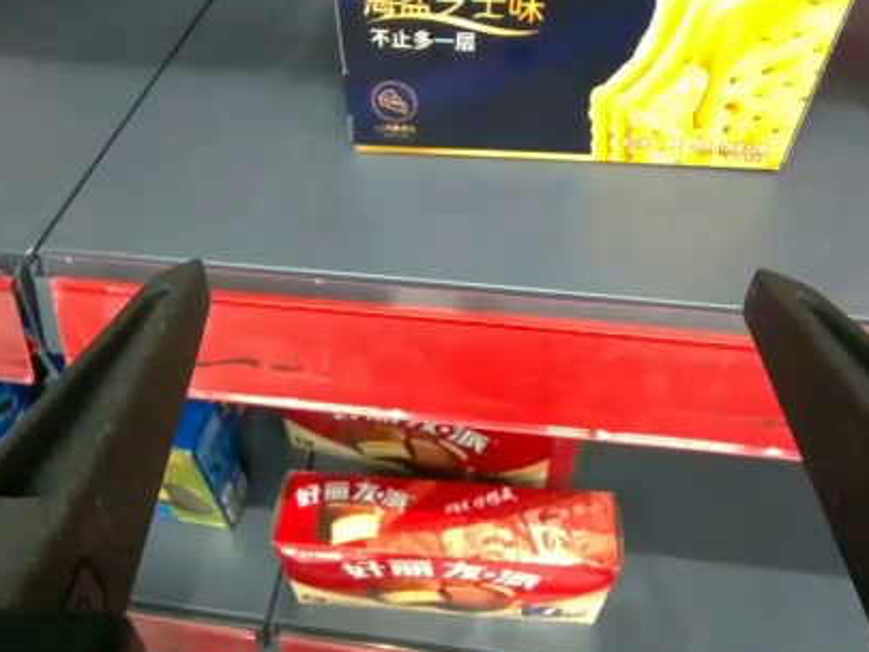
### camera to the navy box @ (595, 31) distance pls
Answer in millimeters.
about 227 mm

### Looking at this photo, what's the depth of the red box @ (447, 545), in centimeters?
about 49.7 cm

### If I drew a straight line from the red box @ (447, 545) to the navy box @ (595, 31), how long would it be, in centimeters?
about 37.5 cm

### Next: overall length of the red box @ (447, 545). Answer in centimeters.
about 24.6 cm

